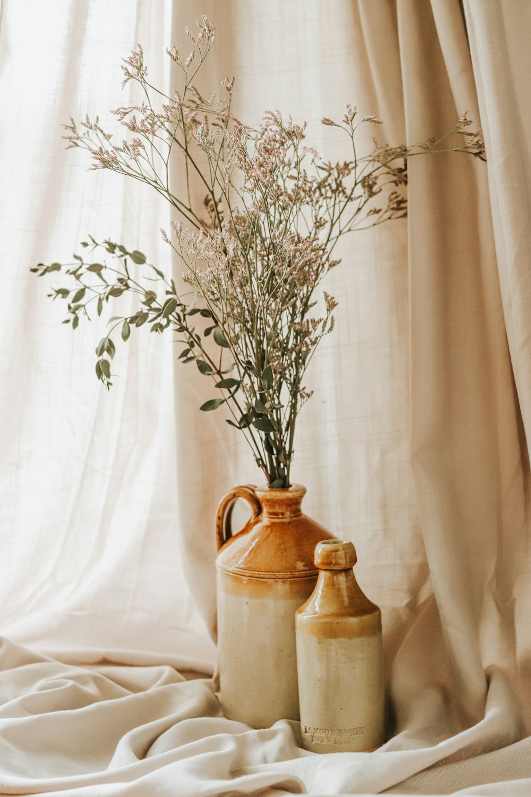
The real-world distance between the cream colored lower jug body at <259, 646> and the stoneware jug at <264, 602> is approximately 1.7 in.
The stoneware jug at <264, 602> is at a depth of 44.8 in.
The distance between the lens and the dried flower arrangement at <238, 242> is 44.2 in.
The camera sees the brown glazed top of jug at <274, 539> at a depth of 45.3 in.
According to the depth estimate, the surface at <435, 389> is 46.3 in from the camera.
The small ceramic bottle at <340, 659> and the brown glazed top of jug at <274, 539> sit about 5.2 in from each other.
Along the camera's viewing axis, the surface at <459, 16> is 45.7 in out.
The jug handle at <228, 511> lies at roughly 48.5 in from the camera.
